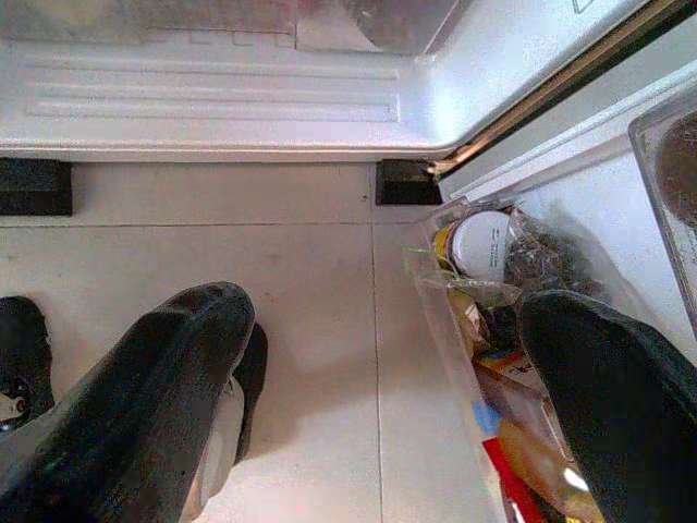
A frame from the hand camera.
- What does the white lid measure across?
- Approximately 4.5 centimeters
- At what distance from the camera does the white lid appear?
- Approximately 38.3 centimeters
